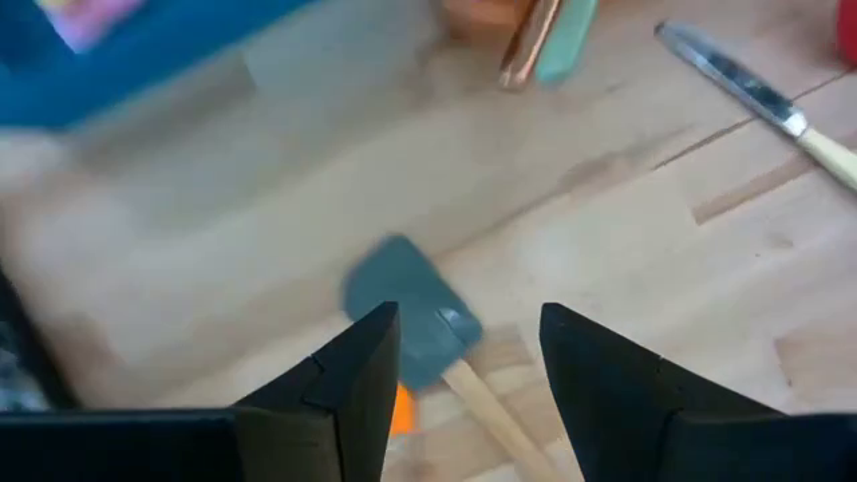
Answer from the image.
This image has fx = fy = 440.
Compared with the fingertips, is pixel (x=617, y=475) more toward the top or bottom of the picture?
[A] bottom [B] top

A

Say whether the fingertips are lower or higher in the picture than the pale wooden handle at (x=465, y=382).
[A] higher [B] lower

A

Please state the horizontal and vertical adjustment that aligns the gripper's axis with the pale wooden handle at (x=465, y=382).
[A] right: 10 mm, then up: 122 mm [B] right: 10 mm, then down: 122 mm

B

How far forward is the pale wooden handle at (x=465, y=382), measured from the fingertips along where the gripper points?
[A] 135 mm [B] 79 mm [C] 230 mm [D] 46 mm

A

